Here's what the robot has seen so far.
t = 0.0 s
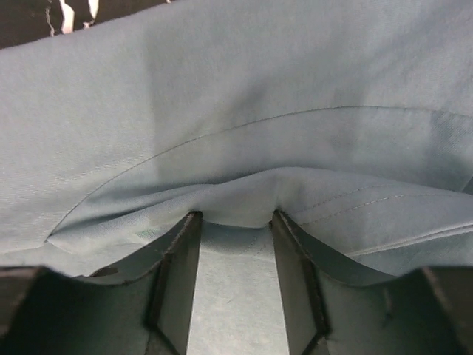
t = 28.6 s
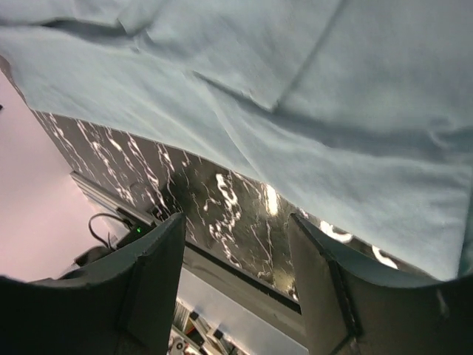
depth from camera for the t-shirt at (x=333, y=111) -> 0.161 m.
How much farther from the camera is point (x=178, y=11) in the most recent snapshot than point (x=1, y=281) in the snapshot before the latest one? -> 0.151 m.
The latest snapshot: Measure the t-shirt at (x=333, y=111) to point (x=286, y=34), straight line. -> 0.048 m.
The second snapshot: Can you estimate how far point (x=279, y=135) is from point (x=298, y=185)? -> 0.035 m.
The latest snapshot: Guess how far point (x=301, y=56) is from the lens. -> 0.152 m.
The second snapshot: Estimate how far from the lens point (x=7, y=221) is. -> 0.698 m.
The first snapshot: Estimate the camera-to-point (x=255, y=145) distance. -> 0.142 m.
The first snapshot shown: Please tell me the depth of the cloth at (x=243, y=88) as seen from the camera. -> 0.134 m.
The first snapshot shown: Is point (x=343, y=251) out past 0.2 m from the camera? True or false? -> False.
